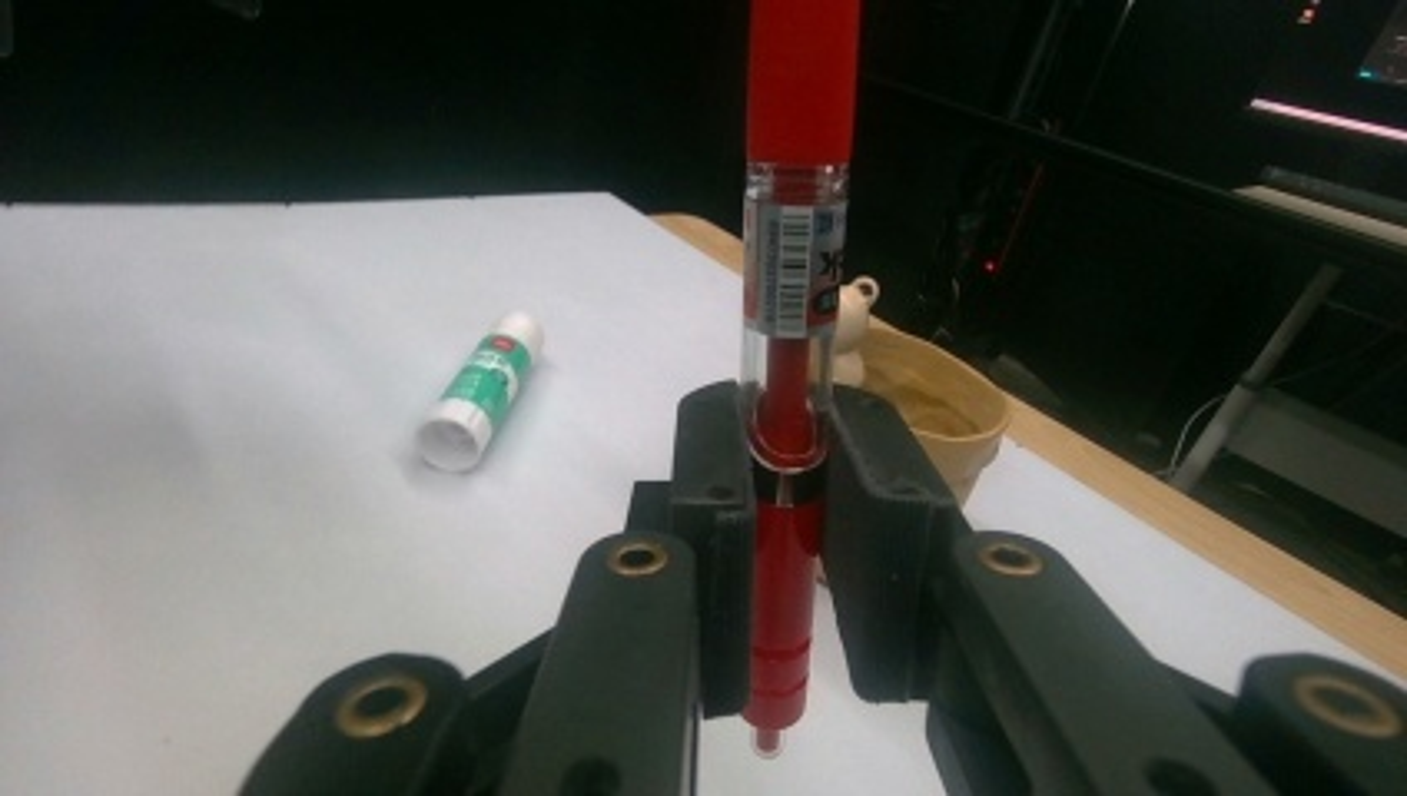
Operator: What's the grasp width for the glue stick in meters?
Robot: 0.022 m
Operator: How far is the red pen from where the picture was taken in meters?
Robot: 0.074 m
